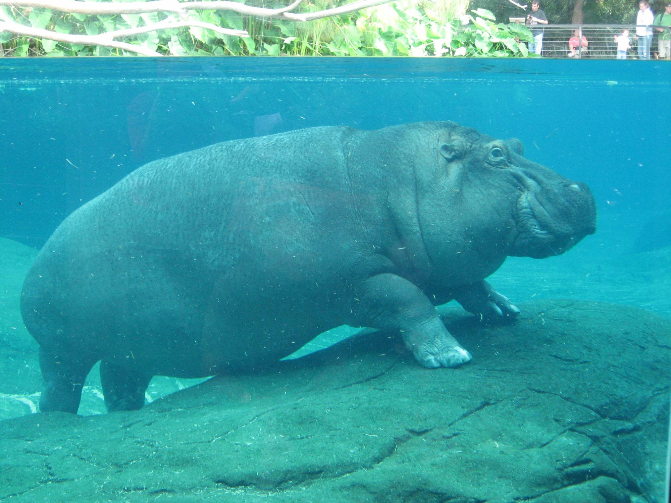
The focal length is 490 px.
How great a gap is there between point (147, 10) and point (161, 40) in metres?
0.19

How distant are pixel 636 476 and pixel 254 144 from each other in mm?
2840

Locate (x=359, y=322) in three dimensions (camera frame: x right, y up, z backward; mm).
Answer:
(153, -456, -3189)

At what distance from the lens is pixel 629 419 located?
256cm

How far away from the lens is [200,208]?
3.25 m

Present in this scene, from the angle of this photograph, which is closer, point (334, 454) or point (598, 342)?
point (334, 454)

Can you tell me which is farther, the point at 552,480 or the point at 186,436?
the point at 186,436

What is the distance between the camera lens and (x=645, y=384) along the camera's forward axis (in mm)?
2850

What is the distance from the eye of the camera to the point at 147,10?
3.11 metres

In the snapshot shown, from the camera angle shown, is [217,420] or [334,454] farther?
[217,420]

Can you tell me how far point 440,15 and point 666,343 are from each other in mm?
2673

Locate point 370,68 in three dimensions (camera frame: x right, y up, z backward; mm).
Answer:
(268, 1402, -3783)

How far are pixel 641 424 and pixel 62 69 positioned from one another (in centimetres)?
468

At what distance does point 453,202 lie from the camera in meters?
3.06

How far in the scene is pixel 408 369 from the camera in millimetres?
2928

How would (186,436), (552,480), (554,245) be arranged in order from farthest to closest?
(554,245) → (186,436) → (552,480)

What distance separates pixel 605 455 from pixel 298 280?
1.85 metres

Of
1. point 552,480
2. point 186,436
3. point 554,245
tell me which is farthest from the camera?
point 554,245

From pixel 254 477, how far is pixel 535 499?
1144 mm

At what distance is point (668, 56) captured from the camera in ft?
9.84

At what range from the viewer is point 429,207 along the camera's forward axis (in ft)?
10.1

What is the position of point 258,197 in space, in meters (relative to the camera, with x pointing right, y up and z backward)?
(-0.49, 0.35, -3.15)

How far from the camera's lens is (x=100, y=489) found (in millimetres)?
2086
